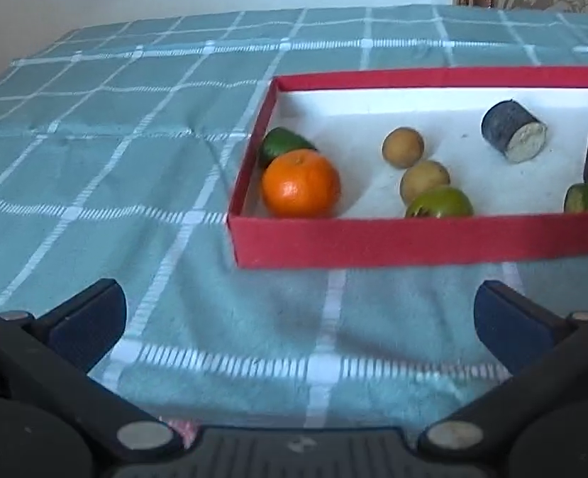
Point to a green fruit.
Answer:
[285, 145]

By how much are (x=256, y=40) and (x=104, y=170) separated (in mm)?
279

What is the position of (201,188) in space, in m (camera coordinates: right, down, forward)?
(-0.060, -0.032, 0.340)

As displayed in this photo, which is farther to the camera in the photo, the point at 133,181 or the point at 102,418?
the point at 133,181

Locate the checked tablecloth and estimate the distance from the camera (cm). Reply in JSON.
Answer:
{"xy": [32, 160], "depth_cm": 39.0}

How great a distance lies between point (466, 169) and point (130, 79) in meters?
0.361

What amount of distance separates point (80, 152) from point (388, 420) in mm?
319

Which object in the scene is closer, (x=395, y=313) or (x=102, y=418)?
(x=102, y=418)

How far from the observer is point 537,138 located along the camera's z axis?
315mm

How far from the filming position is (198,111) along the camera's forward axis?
1.424 ft

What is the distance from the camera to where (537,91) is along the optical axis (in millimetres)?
378

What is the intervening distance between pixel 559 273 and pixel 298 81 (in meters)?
0.244

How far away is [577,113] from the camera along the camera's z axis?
0.369 meters

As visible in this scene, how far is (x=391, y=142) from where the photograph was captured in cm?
32.1

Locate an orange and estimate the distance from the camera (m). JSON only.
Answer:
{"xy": [301, 184], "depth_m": 0.275}

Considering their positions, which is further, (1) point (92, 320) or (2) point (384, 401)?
(2) point (384, 401)

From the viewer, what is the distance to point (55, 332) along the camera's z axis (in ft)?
0.342

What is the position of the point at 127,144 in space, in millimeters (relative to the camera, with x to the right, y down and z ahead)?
(-131, -72, 396)

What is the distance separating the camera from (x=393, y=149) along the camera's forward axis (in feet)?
1.052

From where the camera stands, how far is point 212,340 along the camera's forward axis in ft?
0.778
